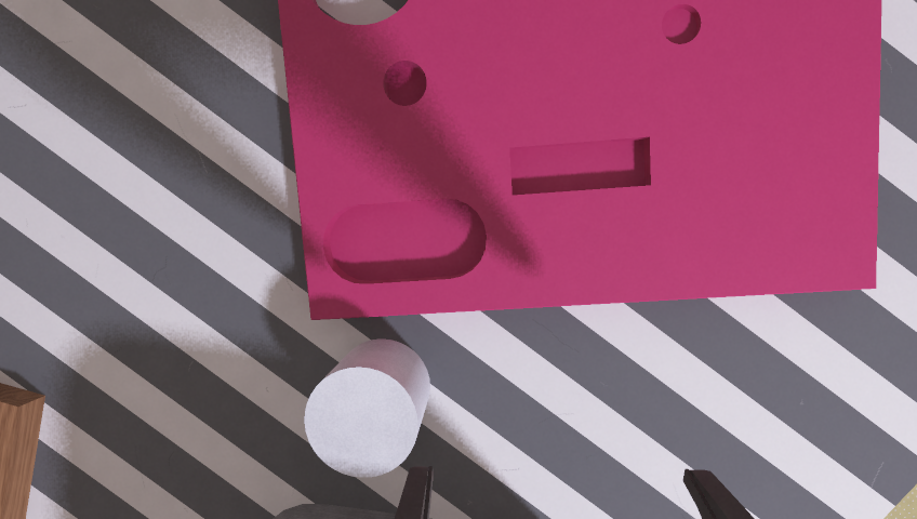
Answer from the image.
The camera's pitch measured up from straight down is 7 degrees.
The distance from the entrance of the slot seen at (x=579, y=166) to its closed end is 0.7 centimeters.
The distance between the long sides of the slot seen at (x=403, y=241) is 3.1 centimeters.
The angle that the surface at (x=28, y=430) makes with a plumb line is 0 degrees.
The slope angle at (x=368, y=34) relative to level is 0 degrees.
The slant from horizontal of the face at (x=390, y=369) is 90 degrees.
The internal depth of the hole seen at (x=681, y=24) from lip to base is 0.4 centimeters.
